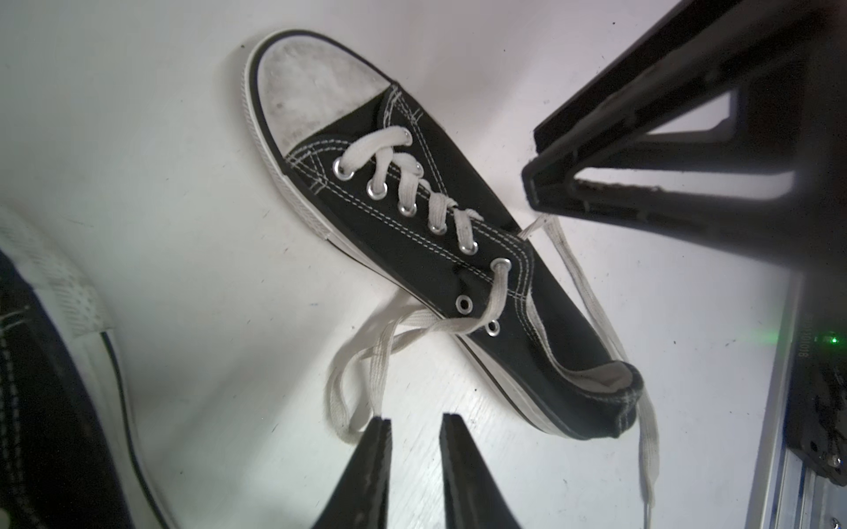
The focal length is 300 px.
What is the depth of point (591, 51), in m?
0.253
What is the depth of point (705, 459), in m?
0.222
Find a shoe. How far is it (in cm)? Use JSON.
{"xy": [369, 169], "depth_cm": 13.7}
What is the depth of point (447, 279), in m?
0.146
